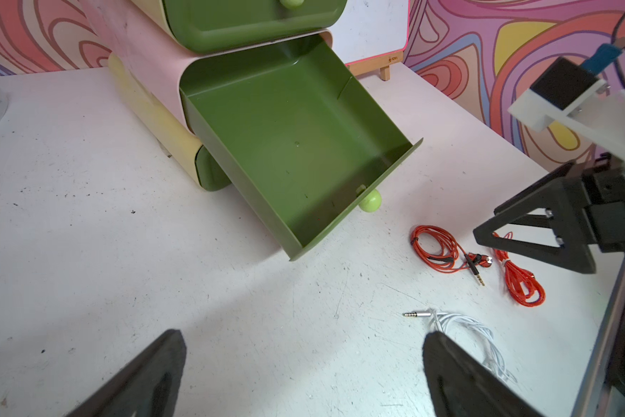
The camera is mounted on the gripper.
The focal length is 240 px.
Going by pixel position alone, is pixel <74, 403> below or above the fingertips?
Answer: below
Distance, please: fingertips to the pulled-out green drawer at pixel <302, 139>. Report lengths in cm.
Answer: 22.5 centimeters
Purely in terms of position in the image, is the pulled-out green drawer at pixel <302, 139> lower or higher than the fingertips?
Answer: higher
